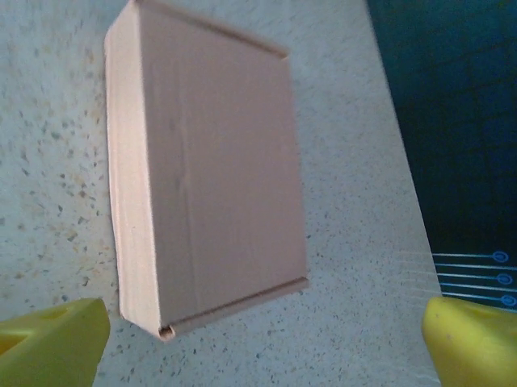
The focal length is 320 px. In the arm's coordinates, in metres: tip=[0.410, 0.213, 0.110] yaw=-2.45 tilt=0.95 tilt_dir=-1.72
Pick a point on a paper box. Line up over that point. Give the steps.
Paper box: pixel (218, 169)
Where the gripper would land: (166, 290)
Offset right in the picture: about 0.026 m
Offset up in the picture: about 0.055 m
Picture right, in the arm's axes = (cos(yaw), sin(yaw)) = (cos(-2.45), sin(-2.45)) = (-0.770, -0.638)
Picture up, in the arm's axes = (-sin(yaw), cos(yaw)) = (0.638, -0.770)
Move = offset right * picture right + offset up * picture up = 0.026 * (-0.770, -0.638) + 0.055 * (0.638, -0.770) = (0.015, -0.059) m
Target = tip + move = (0.410, 0.213) + (0.015, -0.059) = (0.425, 0.154) m
Length of the move = sqrt(0.015^2 + (-0.059)^2) = 0.061 m
Lined up to begin with (within 0.02 m)? 0.061 >= 0.02, so no
